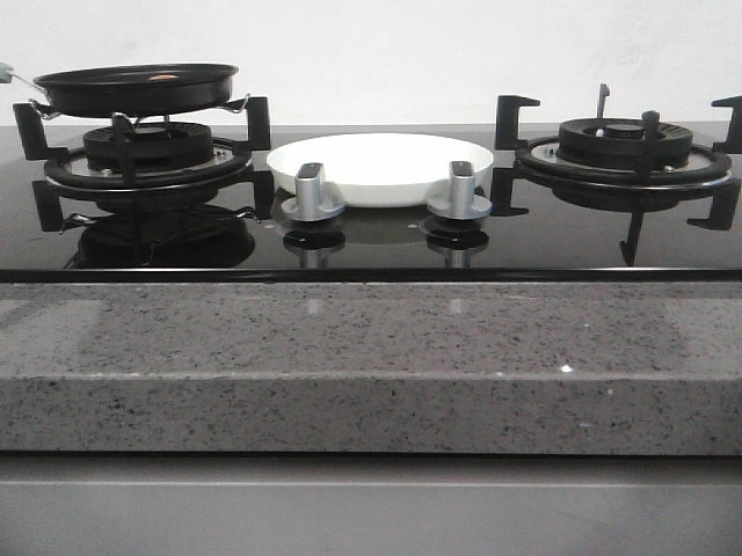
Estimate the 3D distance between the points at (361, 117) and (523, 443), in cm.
61.9
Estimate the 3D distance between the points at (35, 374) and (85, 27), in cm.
67.9
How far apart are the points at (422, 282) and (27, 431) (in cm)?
19.8
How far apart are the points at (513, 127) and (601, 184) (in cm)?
11.3
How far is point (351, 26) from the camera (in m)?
0.743
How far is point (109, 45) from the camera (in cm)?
76.1
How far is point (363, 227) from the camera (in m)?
0.401
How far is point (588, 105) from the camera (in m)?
0.775
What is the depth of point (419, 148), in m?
0.539
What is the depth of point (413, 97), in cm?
77.1
